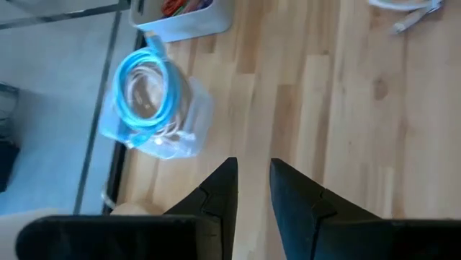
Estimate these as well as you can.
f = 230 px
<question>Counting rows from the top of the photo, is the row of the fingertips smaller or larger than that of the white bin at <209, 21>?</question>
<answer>larger</answer>
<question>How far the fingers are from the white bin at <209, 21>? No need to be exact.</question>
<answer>386mm</answer>
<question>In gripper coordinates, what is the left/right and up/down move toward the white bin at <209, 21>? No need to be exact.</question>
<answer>53mm left; 100mm up</answer>
